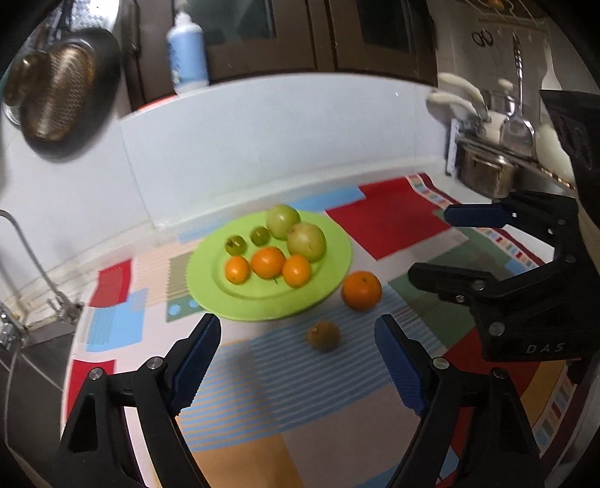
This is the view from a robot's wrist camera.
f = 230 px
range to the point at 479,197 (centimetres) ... 41.5
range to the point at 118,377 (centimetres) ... 6.1
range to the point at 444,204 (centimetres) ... 39.0
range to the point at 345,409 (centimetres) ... 15.2
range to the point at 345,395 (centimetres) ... 16.1
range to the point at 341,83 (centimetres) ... 32.5
